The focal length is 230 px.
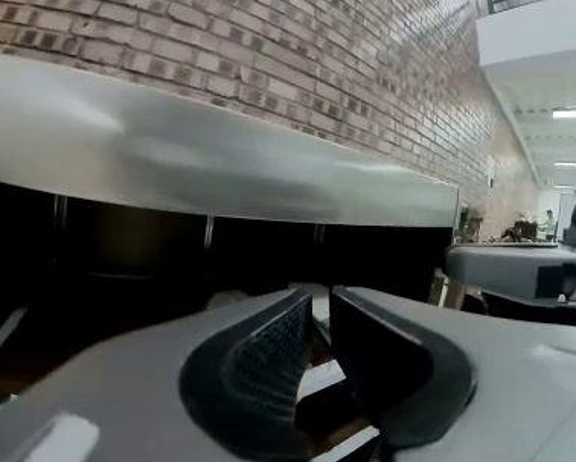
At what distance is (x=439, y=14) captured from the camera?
0.986 metres

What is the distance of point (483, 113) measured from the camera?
1597 mm

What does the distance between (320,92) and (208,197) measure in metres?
0.761

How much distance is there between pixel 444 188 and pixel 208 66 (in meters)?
0.679

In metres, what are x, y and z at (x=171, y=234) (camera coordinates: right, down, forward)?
(-0.290, 0.015, 0.558)

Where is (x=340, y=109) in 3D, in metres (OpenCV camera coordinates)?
(0.199, -0.468, 0.787)

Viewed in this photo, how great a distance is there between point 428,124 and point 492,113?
169.2 centimetres

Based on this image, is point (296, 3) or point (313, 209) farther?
point (296, 3)

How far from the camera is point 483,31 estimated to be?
4.349ft

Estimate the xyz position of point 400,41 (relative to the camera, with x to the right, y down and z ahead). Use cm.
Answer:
(58.0, -97.6, 85.7)

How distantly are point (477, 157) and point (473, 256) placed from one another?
2.289m

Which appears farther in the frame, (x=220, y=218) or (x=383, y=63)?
(x=383, y=63)

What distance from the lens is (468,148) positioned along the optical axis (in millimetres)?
1472

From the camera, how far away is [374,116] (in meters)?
0.881

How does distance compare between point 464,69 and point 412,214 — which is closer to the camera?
point 412,214

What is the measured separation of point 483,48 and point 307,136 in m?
2.897

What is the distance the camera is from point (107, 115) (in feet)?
0.377

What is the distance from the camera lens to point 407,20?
84.8 centimetres

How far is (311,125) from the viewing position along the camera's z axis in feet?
2.458

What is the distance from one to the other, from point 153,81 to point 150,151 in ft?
1.844

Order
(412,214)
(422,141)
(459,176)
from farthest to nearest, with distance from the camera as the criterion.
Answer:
(459,176), (422,141), (412,214)

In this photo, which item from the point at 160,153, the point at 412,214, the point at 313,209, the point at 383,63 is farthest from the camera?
the point at 383,63

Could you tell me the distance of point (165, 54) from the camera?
0.480 m
